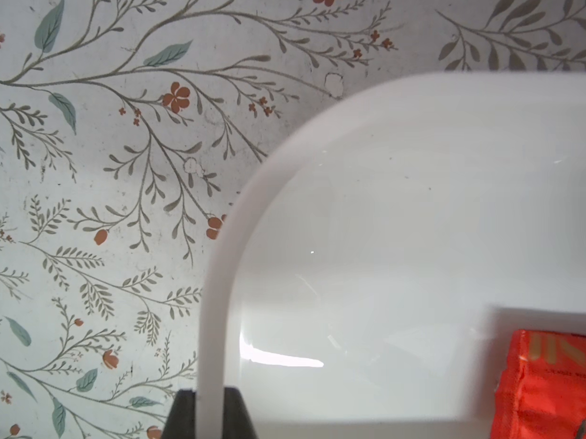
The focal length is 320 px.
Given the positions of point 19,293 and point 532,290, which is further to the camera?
point 19,293

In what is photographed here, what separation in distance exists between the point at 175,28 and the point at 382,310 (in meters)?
0.175

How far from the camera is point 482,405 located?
6.68 inches

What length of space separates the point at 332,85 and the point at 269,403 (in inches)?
5.92

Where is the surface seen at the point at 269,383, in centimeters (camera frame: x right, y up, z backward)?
(-1.2, -7.2, -14.8)

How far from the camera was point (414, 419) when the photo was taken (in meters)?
0.165

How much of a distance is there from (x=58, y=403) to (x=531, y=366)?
11.04 inches

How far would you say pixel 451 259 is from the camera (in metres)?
0.157

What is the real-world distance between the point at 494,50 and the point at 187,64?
0.492 ft

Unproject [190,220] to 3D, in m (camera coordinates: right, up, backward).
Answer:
(-0.063, -0.001, -0.184)

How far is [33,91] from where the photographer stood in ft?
0.570

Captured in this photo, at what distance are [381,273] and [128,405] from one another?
18.7 cm

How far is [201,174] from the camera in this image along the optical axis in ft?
0.594

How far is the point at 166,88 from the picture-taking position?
0.175 meters

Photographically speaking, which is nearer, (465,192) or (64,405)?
(465,192)

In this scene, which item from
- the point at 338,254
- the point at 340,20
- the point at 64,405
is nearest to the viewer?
the point at 338,254

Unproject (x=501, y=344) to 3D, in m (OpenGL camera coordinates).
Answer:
(0.088, -0.052, -0.165)

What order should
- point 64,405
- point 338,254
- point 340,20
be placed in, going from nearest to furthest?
1. point 338,254
2. point 340,20
3. point 64,405

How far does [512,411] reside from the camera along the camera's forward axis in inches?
6.21

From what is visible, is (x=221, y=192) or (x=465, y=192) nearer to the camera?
(x=465, y=192)

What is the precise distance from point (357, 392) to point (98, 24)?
234 millimetres

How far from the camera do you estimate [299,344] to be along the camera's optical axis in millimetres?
151

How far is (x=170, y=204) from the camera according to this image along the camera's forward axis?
183mm
